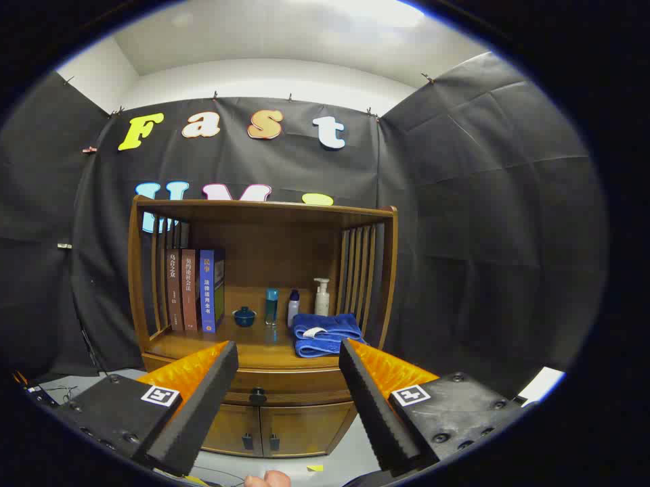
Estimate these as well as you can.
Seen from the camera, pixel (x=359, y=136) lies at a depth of 117.5 cm.
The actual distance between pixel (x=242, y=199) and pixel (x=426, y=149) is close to 95.6 cm.
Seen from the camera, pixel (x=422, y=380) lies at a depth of 7.9 cm.
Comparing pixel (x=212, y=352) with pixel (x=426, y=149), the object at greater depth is pixel (x=426, y=149).
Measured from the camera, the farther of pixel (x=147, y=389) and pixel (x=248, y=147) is pixel (x=248, y=147).
